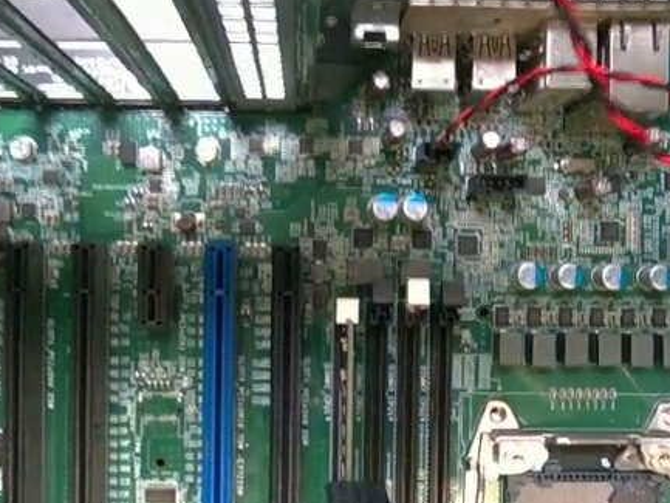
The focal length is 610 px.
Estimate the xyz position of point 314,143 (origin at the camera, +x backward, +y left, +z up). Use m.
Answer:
(-0.196, 0.007, 0.034)

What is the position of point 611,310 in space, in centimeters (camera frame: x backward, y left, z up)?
(-19.9, -8.9, -1.9)

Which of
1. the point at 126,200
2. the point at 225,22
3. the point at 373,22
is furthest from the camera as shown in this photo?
the point at 126,200

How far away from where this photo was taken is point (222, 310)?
185 millimetres

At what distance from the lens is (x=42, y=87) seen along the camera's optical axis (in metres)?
0.176

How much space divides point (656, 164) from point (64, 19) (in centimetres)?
17.9

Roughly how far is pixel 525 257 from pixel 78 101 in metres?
0.149

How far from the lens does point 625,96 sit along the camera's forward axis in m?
0.171

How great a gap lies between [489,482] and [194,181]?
13.5 centimetres

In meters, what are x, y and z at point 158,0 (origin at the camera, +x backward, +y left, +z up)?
(-0.120, 0.035, 0.050)

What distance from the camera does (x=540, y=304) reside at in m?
0.198

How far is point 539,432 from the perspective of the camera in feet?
0.636

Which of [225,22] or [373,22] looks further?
[373,22]

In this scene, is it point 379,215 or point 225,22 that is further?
point 379,215

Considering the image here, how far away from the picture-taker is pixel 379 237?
0.644 feet

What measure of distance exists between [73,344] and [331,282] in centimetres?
8.3

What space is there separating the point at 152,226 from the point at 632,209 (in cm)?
15.5

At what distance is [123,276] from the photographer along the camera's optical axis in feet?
0.626

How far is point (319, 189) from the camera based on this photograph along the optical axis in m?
0.196

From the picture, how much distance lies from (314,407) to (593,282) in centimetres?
9.8

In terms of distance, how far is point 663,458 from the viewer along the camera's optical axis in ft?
0.636

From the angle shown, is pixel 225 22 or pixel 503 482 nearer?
pixel 225 22

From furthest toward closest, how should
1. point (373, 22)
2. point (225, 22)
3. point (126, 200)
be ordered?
point (126, 200) → point (373, 22) → point (225, 22)
